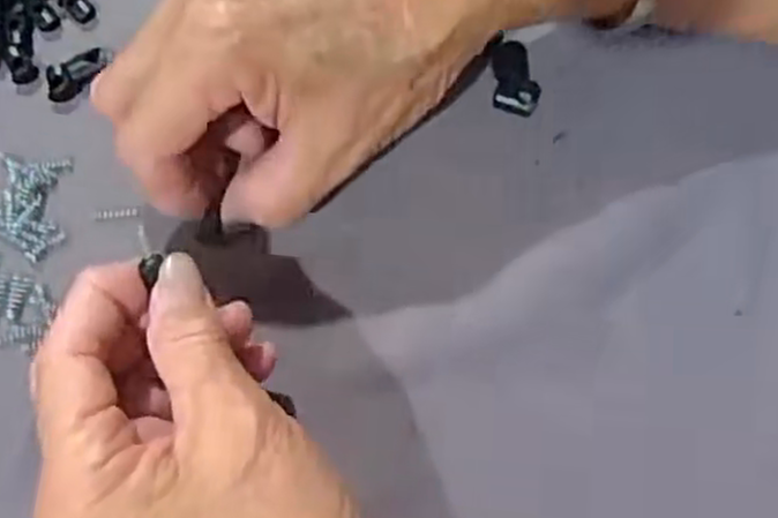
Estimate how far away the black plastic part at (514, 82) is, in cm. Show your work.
Edges: (511, 39), (519, 116)
Real span ≈ 2.8 cm
Span in the image = √((519 - 511)² + (116 - 39)²) = 77 px
Focal length ≈ 880 px
Distance = focal length × real span / span in the image = 880 × 2.8 / 77 = 32.0 cm
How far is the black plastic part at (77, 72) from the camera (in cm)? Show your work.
Edges: (46, 85), (108, 59)
Real span ≈ 2.5 cm
Span in the image = √((108 - 46)² + (85 - 59)²) = 67 px
Distance = focal length × real span / span in the image = 880 × 2.5 / 67 = 32.8 cm
